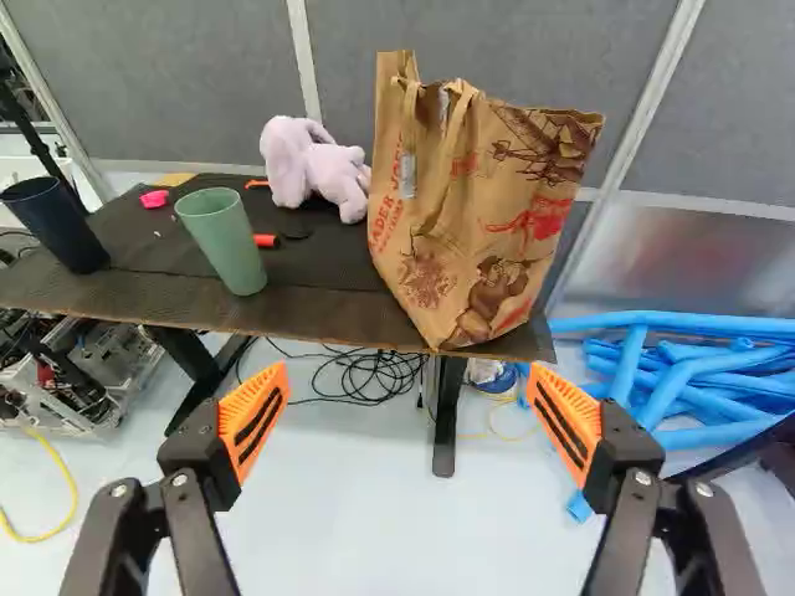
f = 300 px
Planning a pinch grasp on the green cup at 224,242: how wide is it? No need to be exact. Tell me briefly.

Just about 8cm.

How far off is the dark table at 312,303 from the purple plush toy at 314,169? No need to be exact. Tell me briefly.

~35cm

Pick the farther one: the green cup at 224,242 or the purple plush toy at 314,169. Tell me briefly.

I'd go with the purple plush toy.

